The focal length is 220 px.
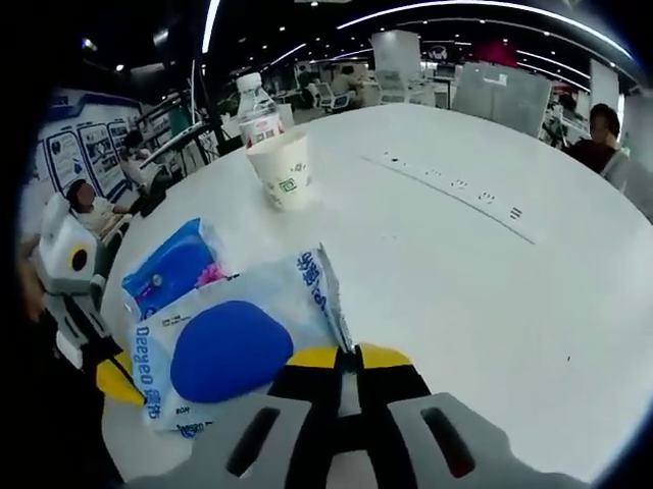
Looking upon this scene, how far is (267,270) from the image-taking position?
0.21 metres

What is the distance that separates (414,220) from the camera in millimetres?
270

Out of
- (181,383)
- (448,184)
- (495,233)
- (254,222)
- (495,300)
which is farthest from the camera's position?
(448,184)

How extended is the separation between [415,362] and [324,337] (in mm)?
73

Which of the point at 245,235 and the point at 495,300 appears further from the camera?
the point at 245,235

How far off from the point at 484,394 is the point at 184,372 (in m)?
0.24

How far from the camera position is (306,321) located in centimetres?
15.7

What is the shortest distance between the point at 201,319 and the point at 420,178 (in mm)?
379

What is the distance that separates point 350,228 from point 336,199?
0.250 ft

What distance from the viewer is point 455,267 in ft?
0.69

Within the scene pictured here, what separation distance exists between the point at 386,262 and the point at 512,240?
188 mm

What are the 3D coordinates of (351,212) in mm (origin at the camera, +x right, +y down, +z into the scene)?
(11, -50, 292)

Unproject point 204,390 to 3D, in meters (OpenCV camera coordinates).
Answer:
(-0.107, 0.109, 0.114)

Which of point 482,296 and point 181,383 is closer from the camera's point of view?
point 181,383

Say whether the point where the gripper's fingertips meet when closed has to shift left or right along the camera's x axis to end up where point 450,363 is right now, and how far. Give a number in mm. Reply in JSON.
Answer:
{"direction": "right", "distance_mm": 74}

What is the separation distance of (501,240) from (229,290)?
0.33 metres

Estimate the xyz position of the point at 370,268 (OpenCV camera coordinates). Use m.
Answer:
(0.028, 0.020, 0.218)

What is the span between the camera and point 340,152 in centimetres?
47.5

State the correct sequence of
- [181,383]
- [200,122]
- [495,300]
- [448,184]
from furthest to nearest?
[200,122]
[448,184]
[495,300]
[181,383]

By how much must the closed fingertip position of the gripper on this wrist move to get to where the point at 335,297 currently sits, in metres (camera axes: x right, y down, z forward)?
(-0.018, -0.019, 0.032)

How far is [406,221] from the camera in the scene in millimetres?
269

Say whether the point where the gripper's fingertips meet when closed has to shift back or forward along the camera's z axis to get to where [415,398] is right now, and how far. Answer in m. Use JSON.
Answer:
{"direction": "back", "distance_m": 0.069}

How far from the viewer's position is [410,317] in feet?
0.57

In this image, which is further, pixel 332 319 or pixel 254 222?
pixel 254 222

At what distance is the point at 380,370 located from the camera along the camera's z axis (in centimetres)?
8.5

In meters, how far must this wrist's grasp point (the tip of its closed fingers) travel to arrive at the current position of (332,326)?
0.03

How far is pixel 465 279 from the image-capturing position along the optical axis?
197 millimetres
